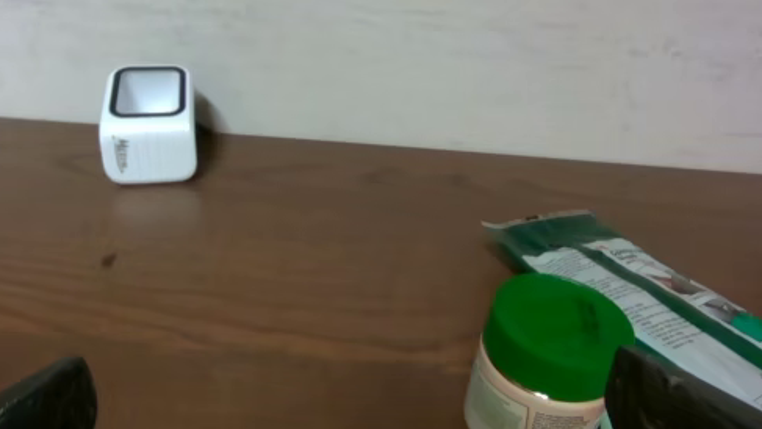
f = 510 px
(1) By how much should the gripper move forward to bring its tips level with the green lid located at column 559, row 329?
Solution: 119 millimetres
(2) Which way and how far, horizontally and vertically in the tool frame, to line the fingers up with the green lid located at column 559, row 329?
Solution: Right by 100 millimetres, down by 76 millimetres
